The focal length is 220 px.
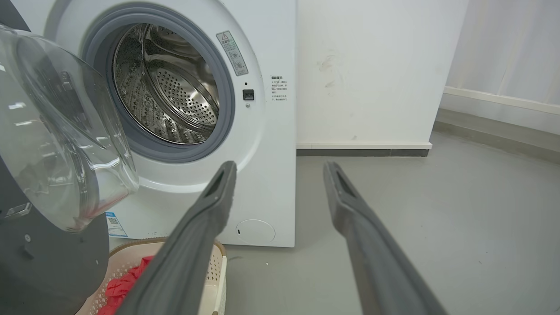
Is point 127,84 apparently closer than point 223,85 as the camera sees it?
No

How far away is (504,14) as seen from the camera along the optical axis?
1134mm

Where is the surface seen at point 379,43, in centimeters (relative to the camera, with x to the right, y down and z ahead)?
(40.3, -46.4, 90.1)

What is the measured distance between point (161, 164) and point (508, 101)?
5.796ft

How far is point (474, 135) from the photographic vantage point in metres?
1.274

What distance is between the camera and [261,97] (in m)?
0.454

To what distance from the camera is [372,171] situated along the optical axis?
41.66 inches

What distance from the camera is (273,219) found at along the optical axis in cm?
61.5

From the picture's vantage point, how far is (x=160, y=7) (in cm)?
38.8

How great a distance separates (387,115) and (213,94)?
0.786 meters

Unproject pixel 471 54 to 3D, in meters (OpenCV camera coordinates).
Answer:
(1.132, -0.611, 1.294)

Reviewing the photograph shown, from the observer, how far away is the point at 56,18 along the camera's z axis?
0.405m

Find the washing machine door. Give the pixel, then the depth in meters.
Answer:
[35, 265], 0.176 meters

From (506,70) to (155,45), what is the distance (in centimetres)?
179.2

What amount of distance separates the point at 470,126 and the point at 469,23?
0.584m

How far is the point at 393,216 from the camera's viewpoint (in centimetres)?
81.2

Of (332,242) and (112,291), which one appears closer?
(112,291)

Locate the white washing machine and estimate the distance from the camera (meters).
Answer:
(268,175), 0.538 meters

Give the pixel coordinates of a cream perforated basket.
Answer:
[214, 274]
